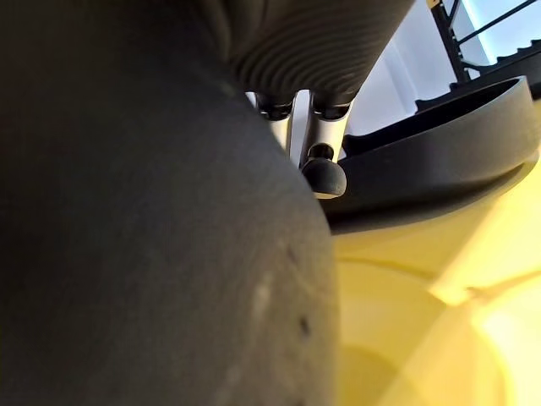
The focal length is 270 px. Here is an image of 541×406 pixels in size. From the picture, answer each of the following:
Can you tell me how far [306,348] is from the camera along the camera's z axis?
68 millimetres

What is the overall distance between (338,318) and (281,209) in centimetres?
3.9

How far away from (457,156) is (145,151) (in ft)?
0.574

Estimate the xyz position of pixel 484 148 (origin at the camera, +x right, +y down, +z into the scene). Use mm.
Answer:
(134, -40, 157)

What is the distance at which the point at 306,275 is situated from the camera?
7.0cm

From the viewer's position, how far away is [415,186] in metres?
0.159

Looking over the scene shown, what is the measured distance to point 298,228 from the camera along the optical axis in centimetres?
7.1

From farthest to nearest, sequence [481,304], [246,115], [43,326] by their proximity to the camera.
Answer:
1. [481,304]
2. [246,115]
3. [43,326]

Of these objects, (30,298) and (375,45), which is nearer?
(30,298)

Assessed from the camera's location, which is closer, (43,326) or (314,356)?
(43,326)

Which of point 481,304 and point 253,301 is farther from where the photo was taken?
point 481,304

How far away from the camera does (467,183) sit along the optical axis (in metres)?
0.161

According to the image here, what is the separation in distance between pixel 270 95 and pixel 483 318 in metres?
0.154

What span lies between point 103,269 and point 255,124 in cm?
4.5

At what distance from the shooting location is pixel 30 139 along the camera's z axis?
43 millimetres

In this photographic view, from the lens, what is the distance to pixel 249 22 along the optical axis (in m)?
0.066

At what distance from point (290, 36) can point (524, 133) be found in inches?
7.13

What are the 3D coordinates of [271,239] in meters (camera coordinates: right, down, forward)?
(0.003, 0.006, 0.064)

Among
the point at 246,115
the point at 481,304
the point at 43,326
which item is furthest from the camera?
the point at 481,304

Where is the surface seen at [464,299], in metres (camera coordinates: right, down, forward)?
(0.113, 0.046, 0.146)

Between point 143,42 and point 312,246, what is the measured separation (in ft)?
0.195

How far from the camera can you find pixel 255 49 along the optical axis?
74 mm

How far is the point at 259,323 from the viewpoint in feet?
0.193
